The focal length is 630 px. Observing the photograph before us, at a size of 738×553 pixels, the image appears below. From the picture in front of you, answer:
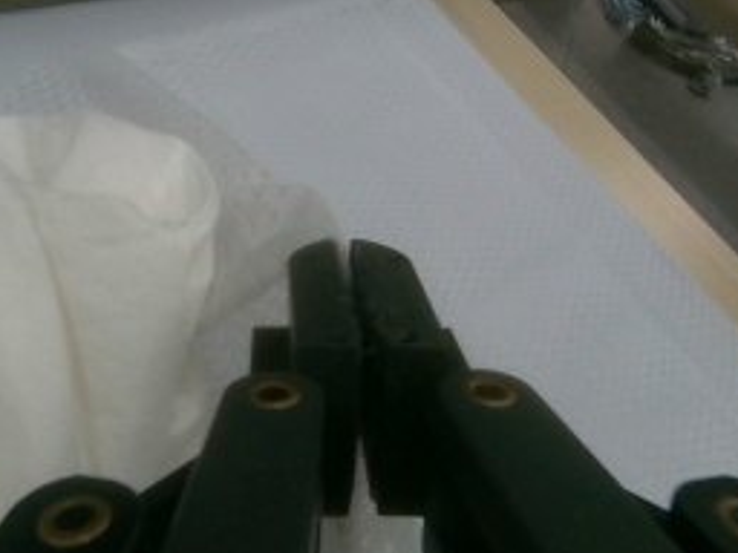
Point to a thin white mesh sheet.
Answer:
(479,177)

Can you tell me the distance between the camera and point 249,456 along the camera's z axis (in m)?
0.061

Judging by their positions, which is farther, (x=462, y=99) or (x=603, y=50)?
(x=603, y=50)

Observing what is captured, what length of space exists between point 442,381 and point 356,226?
224 millimetres

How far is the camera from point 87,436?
6.63 inches

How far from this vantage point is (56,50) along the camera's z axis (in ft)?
0.919

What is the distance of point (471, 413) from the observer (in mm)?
70

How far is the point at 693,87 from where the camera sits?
2.025m

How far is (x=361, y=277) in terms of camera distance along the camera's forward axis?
10.0 cm

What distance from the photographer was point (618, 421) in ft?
0.986

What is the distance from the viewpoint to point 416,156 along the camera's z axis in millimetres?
334

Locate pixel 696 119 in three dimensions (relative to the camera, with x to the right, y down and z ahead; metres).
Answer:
(0.945, -0.462, 1.946)

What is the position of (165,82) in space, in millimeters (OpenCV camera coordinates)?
(-101, -97, 297)

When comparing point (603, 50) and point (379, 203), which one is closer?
point (379, 203)

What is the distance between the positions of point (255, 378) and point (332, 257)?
43 mm

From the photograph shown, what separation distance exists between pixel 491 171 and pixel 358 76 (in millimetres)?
90

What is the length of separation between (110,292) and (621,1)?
2112 mm

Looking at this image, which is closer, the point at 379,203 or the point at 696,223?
the point at 379,203
